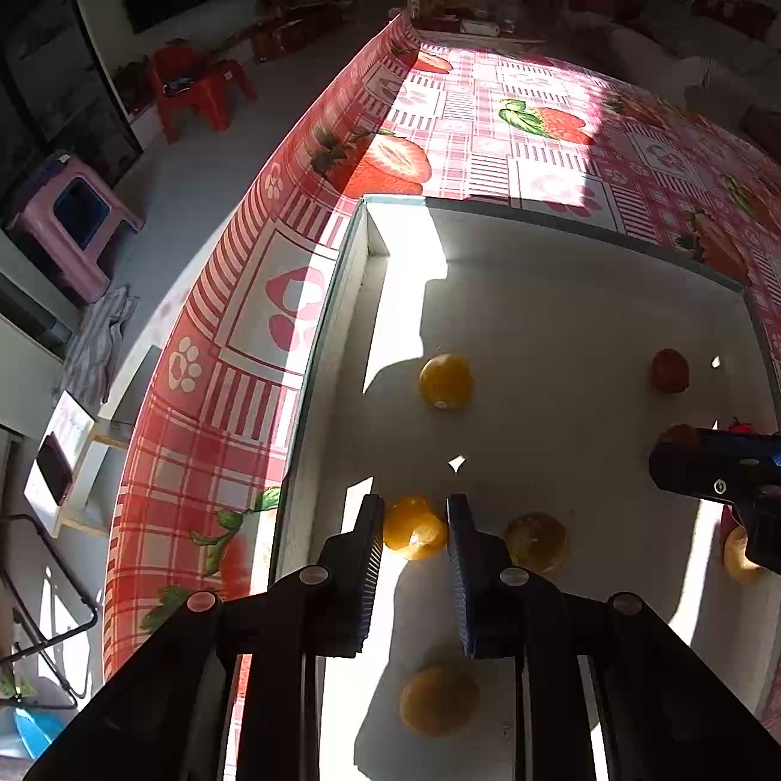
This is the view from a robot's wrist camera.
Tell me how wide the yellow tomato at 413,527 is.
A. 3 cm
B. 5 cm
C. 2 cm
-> C. 2 cm
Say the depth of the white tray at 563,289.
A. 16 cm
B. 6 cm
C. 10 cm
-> A. 16 cm
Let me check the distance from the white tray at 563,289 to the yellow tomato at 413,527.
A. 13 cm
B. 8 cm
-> A. 13 cm
